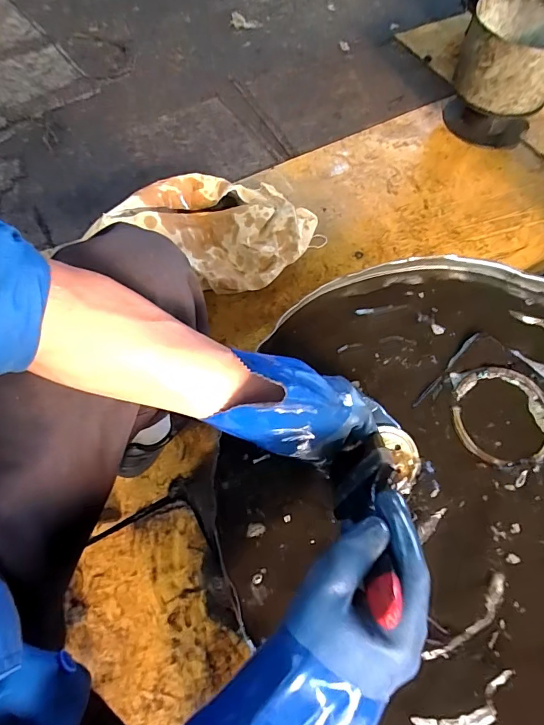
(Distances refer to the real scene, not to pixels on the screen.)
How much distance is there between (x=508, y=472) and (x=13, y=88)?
1.613 metres

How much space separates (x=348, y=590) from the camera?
287 millimetres

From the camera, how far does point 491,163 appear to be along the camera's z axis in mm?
1271

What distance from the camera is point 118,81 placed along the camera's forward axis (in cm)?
136.6

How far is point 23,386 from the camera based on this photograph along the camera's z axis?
1.293 feet

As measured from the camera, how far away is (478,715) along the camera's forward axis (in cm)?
38.6

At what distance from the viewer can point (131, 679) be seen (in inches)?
28.75

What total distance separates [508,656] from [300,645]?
9.99 inches

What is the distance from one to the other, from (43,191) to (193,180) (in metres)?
0.452

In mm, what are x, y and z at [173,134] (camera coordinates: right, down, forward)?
(-292, -679, 1252)

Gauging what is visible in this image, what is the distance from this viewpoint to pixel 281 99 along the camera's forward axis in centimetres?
133.1

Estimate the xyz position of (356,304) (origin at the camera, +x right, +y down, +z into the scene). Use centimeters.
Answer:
(11.2, -7.9, 57.0)

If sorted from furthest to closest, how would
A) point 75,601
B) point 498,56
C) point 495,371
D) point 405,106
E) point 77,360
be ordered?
1. point 405,106
2. point 498,56
3. point 75,601
4. point 495,371
5. point 77,360

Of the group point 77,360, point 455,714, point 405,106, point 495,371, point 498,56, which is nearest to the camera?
point 77,360

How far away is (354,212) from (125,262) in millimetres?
919

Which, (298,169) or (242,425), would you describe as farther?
(298,169)

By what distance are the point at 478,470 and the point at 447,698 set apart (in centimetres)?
21.2

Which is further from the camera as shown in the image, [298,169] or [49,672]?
[298,169]

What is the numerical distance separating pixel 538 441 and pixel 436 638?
240 millimetres

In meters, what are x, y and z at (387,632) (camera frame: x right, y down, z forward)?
(0.071, 0.165, 0.270)

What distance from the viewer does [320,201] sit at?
118.4 centimetres

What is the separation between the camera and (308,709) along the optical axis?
0.868ft

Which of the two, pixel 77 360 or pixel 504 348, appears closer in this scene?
pixel 77 360
